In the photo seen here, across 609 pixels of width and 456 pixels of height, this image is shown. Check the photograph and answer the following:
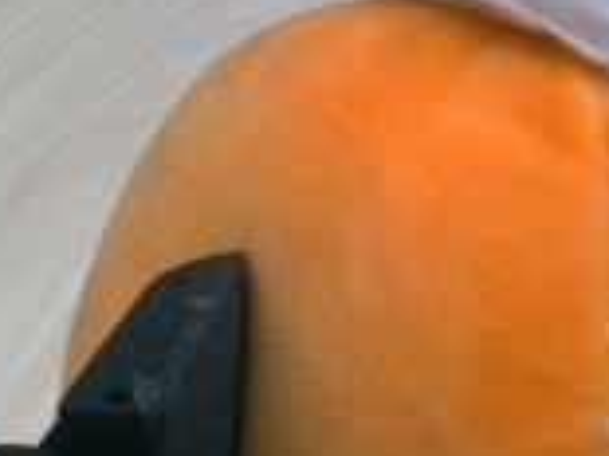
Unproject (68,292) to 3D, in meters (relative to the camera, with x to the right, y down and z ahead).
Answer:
(-0.056, 0.016, 0.212)

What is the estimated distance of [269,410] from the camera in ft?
0.290

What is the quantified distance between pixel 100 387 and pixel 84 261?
15.2 centimetres

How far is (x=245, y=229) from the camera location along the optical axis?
9.8cm

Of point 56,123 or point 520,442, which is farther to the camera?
point 56,123

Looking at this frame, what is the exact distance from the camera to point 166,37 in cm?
27.2

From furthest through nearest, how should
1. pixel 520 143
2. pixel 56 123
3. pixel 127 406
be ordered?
pixel 56 123 → pixel 520 143 → pixel 127 406

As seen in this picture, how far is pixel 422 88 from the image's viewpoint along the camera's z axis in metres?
0.098

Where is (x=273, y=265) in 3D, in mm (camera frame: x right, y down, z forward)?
(-3, 4, 94)

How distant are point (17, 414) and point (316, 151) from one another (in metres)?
0.124

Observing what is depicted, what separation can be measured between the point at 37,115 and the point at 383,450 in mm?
196

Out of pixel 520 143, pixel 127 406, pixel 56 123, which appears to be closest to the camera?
pixel 127 406

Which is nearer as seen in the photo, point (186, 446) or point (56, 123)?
point (186, 446)

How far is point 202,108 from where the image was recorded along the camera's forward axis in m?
0.116

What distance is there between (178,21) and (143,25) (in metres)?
0.011

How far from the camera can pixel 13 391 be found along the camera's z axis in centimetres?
19.5

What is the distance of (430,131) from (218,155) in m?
0.027

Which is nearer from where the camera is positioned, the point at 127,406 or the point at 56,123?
the point at 127,406

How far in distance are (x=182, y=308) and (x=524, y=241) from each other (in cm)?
3.5

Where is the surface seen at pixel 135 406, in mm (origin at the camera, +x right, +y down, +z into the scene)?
(-13, 14, 67)

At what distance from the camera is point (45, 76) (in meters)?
0.262

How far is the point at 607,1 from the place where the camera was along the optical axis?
0.364ft

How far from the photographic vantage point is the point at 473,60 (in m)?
0.100
